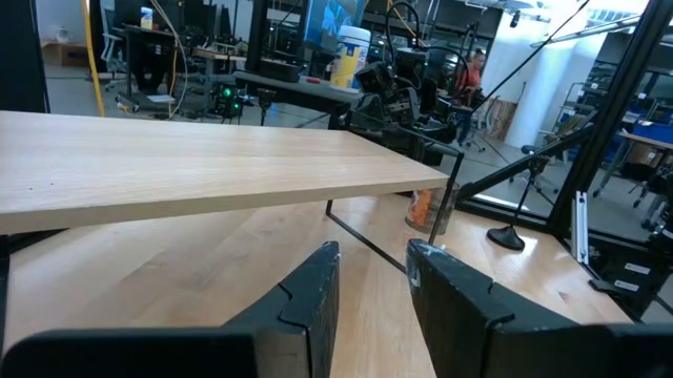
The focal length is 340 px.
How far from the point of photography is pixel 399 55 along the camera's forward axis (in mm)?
616

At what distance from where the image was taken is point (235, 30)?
4845 mm

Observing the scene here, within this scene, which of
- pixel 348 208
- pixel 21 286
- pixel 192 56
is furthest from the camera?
pixel 192 56

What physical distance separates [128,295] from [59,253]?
0.10 m

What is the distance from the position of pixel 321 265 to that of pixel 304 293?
0.051ft

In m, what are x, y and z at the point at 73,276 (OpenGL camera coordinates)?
(-0.265, -0.084, -0.336)

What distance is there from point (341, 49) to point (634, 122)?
13.661 ft

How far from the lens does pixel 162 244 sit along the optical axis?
41.7cm

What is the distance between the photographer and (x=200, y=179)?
252 mm

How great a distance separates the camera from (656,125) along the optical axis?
3.50 m

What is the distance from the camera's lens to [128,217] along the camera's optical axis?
0.653 ft

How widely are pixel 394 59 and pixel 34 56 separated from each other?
8.078 ft

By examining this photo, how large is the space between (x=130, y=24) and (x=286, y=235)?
4.57 metres

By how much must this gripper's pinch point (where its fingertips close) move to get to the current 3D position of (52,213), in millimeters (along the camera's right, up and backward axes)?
(-159, 8, -65)

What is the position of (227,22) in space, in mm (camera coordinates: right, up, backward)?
(-1552, 2369, -4707)

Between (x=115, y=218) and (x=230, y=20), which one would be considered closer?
(x=115, y=218)

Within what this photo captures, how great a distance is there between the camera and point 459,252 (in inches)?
22.17

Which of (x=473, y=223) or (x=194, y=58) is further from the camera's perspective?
(x=194, y=58)

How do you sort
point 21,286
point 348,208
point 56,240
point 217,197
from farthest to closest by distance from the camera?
1. point 348,208
2. point 56,240
3. point 21,286
4. point 217,197

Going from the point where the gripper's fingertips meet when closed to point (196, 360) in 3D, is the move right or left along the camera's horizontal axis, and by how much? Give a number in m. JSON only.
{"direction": "left", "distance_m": 0.026}

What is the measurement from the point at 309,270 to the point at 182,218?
45.5cm

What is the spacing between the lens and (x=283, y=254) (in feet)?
1.50

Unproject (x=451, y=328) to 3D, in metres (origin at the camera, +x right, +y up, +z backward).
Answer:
(0.025, -0.030, -0.074)

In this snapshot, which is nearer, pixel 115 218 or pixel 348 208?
pixel 115 218

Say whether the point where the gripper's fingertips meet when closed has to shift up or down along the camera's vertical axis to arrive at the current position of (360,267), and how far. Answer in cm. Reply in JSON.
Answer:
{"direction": "down", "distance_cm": 8.3}

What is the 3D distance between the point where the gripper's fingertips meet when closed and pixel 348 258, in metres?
0.38

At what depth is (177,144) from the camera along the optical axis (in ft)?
1.03
